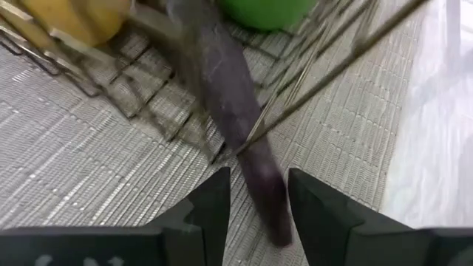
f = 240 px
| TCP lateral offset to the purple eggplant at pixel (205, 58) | 3 cm to the left |
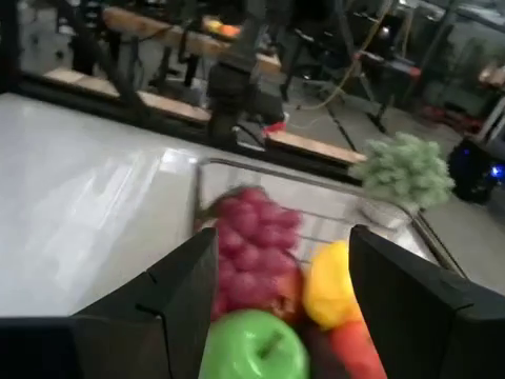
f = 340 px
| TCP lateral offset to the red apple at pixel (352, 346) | 6 cm to the right |
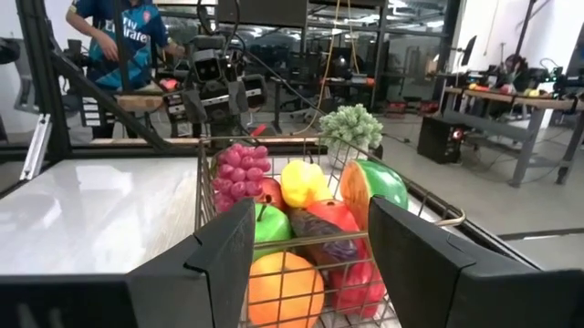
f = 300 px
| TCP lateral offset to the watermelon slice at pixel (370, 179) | 7 cm to the right |
